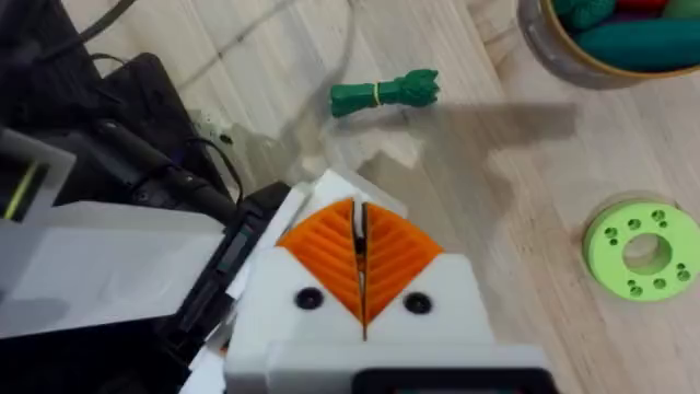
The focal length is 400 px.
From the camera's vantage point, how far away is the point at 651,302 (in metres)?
0.36

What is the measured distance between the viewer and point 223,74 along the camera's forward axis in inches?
15.81

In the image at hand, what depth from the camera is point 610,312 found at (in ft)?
1.22

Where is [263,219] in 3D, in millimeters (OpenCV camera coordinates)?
(-48, 15, 208)

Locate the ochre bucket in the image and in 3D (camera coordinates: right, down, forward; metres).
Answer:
(596, 49), at (0.165, -0.096, 0.272)

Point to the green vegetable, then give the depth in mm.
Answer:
(382, 93), 351 mm

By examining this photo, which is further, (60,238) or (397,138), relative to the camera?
(397,138)

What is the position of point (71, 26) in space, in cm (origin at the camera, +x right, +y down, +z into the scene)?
(-30.1, -17.5, 42.4)

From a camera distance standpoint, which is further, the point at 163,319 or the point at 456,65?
the point at 456,65

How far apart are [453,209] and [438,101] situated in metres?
0.10

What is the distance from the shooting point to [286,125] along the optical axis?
0.40m

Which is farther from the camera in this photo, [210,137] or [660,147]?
[210,137]

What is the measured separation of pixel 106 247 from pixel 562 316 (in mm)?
383

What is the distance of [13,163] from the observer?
117 mm

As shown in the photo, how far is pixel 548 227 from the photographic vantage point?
36.9 cm

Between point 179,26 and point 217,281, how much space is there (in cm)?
30.2

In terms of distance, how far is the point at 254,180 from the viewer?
41.4 centimetres

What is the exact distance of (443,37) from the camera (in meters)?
0.36

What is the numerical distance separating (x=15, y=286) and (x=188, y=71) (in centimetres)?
30.7
